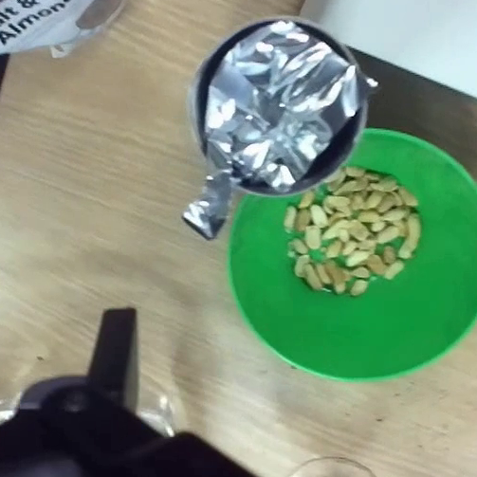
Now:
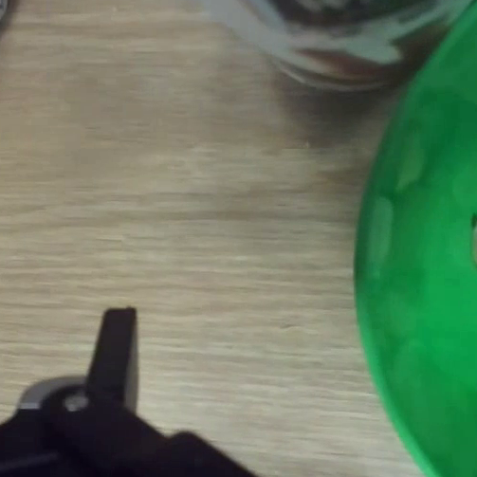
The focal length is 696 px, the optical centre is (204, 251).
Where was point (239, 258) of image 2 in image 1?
[181, 182]
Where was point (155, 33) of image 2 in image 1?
[181, 64]
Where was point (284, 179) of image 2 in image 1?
hidden
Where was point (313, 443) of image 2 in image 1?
[183, 275]
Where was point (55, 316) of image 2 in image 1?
[80, 176]
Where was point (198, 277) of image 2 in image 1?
[159, 183]
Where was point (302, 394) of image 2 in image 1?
[187, 252]
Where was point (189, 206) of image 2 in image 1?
[166, 149]
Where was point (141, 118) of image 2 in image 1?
[159, 100]
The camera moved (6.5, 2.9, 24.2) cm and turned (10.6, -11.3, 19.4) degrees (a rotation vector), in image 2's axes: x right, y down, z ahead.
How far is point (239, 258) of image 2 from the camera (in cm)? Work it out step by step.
Match in image 1: (181, 182)
Lens distortion: small
Without the rotation = (181, 182) rotated by (-10.6, 11.3, -19.4) degrees = (317, 297)
Shift in x = 317 − 239 = 78 px
Pixels from centre = 317 − 204 = 113 px
Depth = (focal length × move right − pixels from centre × move ahead) ÷ shift = (696 × 6.5 − 113 × 24.2) ÷ 78 = (4524 − 2734.6) ÷ 78 = 1789.4 ÷ 78 = 22.9 cm
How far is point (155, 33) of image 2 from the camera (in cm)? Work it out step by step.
Match in image 1: (181, 64)
Lens distortion: small
Without the rotation = (181, 64) rotated by (-10.6, 11.3, -19.4) degrees = (277, 189)
Shift in y = 189 − 33 = 156 px
Pixels from centre = 189 − 251 = -62 px
Depth = (focal length × move down − pixels from centre × move ahead) ÷ shift = (696 × 2.9 − (-62) × 24.2) ÷ 156 = (2018.4 − (-1500.4)) ÷ 156 = 3518.8 ÷ 156 = 22.6 cm
